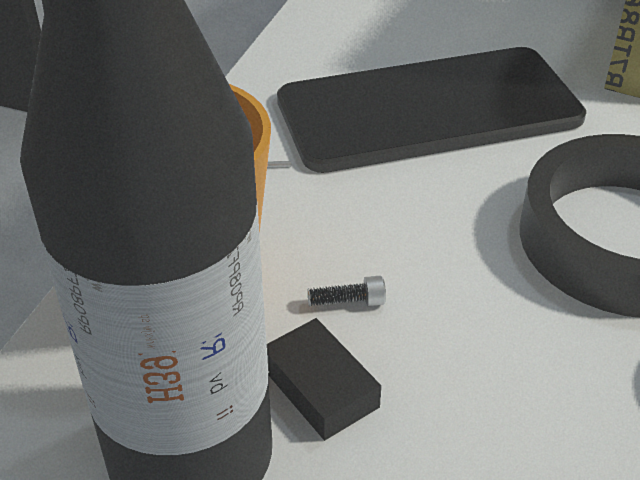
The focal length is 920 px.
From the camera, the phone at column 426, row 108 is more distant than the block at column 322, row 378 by 136 millimeters.
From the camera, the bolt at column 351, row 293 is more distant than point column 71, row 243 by 151 millimeters.
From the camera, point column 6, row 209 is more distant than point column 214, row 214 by 1483 millimeters.
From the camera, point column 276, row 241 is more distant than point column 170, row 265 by 183 millimeters.
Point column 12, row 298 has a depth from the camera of 1546 millimeters.
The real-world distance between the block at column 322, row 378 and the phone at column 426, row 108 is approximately 189 millimeters.
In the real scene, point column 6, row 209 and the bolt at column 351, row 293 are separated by 1462 millimeters, point to point.
